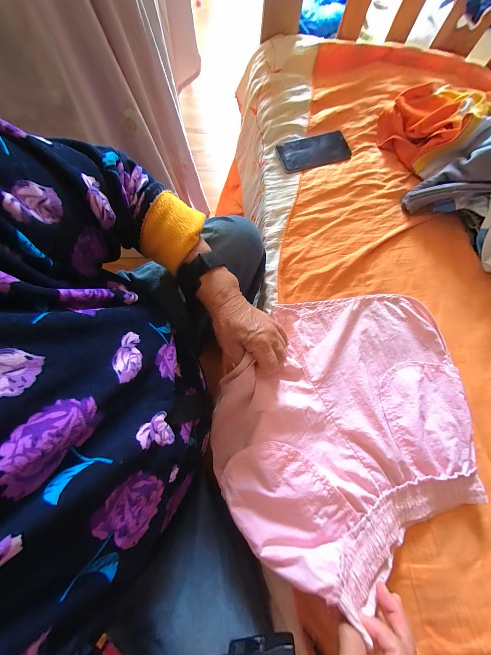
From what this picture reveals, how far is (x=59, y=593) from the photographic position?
0.15 m

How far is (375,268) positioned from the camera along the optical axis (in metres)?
0.46

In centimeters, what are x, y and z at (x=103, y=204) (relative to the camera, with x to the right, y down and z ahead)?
(-13.9, -12.0, 22.8)

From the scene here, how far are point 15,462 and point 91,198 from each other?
0.708 feet

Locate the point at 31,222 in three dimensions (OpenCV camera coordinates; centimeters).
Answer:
(-16.3, -8.0, 17.7)

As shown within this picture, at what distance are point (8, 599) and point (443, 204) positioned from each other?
784 millimetres

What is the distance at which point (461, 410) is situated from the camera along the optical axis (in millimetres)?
371

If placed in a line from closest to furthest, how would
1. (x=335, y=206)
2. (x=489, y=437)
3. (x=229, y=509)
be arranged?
(x=229, y=509) < (x=489, y=437) < (x=335, y=206)

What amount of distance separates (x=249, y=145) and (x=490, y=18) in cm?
68.2

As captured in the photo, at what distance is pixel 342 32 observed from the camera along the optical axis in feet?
1.98

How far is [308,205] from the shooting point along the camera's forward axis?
49.1 centimetres

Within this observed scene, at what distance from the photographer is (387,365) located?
411 millimetres

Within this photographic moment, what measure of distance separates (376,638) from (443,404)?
1.011ft

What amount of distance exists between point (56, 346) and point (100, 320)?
4.5 cm

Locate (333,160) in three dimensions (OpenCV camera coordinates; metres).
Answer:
(0.199, -0.375, 0.523)

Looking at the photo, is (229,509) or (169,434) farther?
(229,509)

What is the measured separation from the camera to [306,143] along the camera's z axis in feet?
1.73

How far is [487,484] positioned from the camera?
1.190 feet

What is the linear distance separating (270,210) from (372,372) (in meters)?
0.38

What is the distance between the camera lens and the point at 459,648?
30.8cm

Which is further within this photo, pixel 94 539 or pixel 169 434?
pixel 169 434

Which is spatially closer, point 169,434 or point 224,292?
point 169,434

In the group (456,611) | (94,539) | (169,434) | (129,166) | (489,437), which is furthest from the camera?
(489,437)
